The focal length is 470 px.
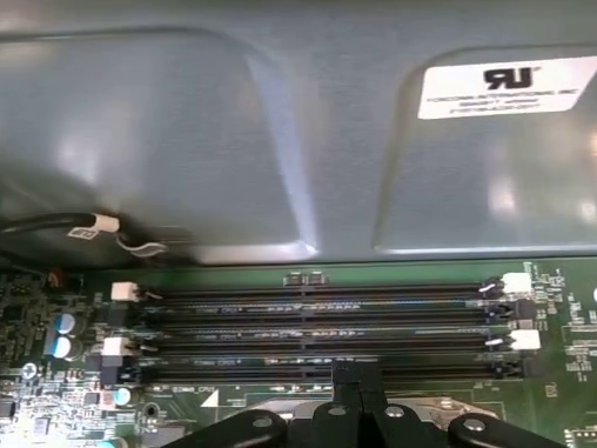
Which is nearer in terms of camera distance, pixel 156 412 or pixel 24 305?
pixel 156 412

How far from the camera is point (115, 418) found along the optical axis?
0.177 metres

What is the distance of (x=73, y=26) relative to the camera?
0.238 ft

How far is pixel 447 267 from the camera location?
182mm

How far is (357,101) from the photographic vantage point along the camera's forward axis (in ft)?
0.290

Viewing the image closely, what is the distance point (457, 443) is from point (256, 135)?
0.273 ft

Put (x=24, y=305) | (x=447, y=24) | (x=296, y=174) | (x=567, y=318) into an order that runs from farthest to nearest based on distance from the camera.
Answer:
(x=24, y=305), (x=567, y=318), (x=296, y=174), (x=447, y=24)

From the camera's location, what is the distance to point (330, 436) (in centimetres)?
9.9

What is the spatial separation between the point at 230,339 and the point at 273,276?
0.030 meters

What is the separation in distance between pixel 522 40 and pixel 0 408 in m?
0.212

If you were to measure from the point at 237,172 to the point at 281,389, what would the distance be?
0.302ft

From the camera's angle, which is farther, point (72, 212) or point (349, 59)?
point (72, 212)

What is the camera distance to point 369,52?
0.246ft

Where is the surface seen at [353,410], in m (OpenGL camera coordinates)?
(0.014, -0.046, -0.113)

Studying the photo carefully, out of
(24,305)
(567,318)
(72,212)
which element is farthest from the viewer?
(24,305)

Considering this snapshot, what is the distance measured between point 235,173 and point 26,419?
137mm

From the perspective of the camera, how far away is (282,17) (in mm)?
68

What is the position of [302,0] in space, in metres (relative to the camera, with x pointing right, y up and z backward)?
(0.001, 0.031, -0.065)

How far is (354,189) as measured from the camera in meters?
0.126

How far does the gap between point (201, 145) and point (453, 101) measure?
0.188 ft

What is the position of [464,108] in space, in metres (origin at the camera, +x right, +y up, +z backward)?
(0.033, 0.023, -0.090)

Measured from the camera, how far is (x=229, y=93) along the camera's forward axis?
3.57 inches

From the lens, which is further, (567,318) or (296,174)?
(567,318)
